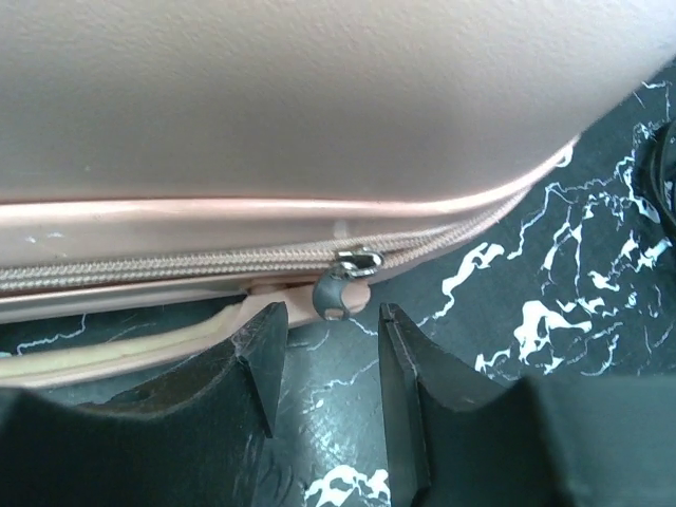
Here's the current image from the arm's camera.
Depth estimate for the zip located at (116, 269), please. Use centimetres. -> 12.3 centimeters
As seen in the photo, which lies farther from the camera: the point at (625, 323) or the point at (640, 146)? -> the point at (640, 146)
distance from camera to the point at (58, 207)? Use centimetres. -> 10.4 centimeters
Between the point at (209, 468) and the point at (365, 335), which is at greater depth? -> the point at (365, 335)
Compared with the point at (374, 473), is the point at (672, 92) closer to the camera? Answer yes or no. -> no
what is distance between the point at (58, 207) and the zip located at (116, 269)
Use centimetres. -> 2.4 centimeters
